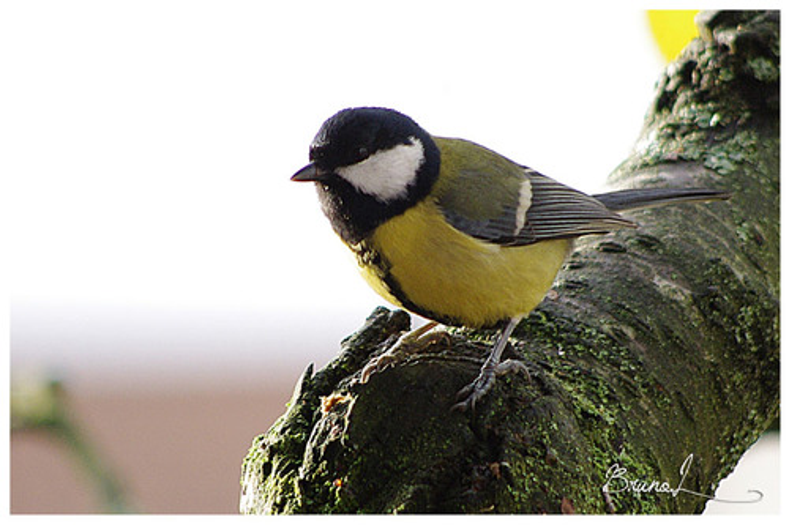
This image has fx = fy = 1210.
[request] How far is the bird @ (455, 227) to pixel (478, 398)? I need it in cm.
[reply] 6.9 cm
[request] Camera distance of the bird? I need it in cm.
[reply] 35.1 cm
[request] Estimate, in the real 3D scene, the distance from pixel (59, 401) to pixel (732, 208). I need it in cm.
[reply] 23.3 cm
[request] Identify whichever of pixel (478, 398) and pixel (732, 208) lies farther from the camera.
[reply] Pixel (732, 208)
